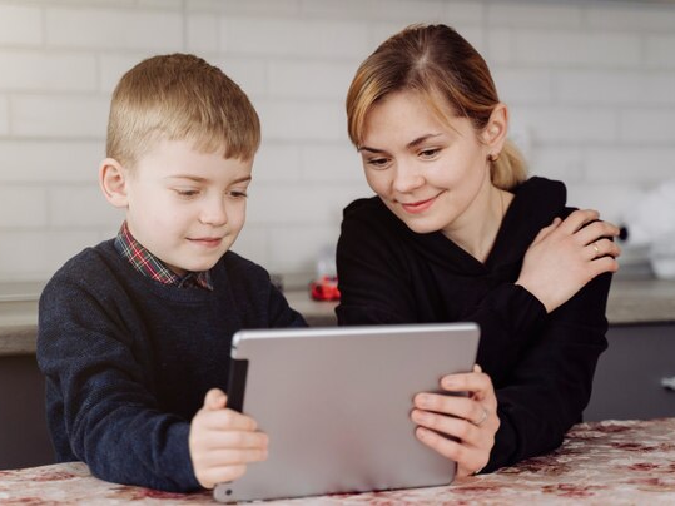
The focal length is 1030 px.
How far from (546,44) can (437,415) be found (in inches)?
75.1

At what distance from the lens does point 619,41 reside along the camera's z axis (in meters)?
2.80

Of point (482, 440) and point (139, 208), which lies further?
point (139, 208)

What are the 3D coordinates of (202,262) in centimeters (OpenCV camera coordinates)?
(-18, 1, 133)

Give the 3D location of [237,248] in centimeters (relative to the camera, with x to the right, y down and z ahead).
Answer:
(-24, -1, 248)

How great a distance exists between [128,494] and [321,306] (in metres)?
1.12

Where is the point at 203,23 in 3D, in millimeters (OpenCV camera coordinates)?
(-316, -541, 2422)

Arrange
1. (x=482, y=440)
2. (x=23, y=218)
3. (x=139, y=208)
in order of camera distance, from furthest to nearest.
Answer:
(x=23, y=218) → (x=139, y=208) → (x=482, y=440)

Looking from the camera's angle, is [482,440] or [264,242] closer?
[482,440]

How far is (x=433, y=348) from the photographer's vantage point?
975mm

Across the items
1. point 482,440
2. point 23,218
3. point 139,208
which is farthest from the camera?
point 23,218

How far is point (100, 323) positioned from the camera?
124 centimetres

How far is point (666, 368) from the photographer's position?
2308mm

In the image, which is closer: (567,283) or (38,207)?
(567,283)

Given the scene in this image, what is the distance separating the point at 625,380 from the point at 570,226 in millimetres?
821

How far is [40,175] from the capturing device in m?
2.32

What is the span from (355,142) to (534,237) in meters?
0.34

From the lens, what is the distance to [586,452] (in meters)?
1.20

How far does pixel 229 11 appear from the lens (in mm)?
2442

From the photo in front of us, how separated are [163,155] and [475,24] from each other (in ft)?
5.06

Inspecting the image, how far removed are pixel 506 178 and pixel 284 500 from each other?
842mm

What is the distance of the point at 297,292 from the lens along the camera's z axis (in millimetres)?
2428

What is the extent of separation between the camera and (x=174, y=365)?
1381 mm
